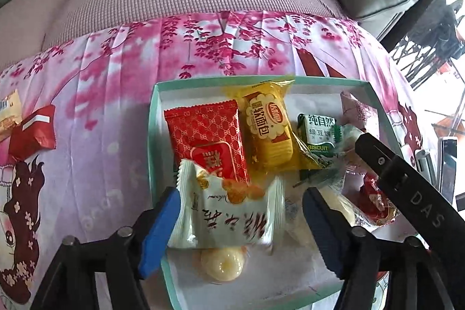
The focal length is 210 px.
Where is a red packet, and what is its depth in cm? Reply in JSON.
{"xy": [207, 137], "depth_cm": 16.5}
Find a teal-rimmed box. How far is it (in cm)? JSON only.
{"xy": [154, 140], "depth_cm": 18.7}
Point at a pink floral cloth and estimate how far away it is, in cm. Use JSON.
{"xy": [112, 72], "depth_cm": 22.6}
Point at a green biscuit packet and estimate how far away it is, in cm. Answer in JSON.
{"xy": [317, 133], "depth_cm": 20.8}
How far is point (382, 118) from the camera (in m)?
0.250
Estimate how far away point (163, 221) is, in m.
0.090
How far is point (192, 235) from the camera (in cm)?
14.0
